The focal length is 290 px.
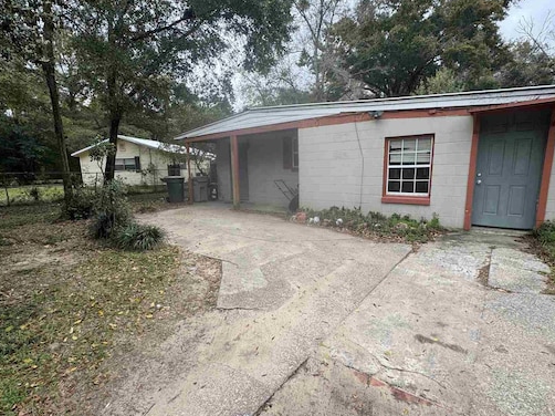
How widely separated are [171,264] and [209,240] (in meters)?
1.50

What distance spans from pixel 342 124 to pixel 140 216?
666 centimetres

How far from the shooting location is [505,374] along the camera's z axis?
82.5 inches

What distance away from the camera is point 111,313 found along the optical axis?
10.3 feet

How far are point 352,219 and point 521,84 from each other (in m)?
16.9

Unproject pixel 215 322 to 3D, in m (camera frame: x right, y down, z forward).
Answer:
(-0.65, 1.19, 2.94)

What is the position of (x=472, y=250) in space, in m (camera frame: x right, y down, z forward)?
(3.29, 0.73, 4.87)

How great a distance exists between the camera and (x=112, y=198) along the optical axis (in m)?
5.76

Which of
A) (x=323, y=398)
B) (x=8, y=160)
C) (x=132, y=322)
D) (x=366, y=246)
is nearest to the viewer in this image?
(x=323, y=398)

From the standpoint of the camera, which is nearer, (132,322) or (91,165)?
(132,322)

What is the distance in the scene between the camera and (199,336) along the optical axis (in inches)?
106

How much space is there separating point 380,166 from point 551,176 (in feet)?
9.90

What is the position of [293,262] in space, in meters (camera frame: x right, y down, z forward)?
(0.25, 0.89, 4.60)

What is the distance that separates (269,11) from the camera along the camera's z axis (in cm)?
1045

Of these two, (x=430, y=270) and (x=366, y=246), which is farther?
(x=366, y=246)

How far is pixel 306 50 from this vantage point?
19786 millimetres

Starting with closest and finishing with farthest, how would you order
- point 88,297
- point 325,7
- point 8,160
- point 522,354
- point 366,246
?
point 522,354 < point 88,297 < point 366,246 < point 325,7 < point 8,160

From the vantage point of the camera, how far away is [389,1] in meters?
18.5

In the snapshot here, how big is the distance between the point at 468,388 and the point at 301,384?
115 cm

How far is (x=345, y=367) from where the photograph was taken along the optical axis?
2.20m

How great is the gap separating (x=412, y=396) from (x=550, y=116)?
19.6 ft

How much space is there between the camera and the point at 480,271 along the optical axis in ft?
13.2
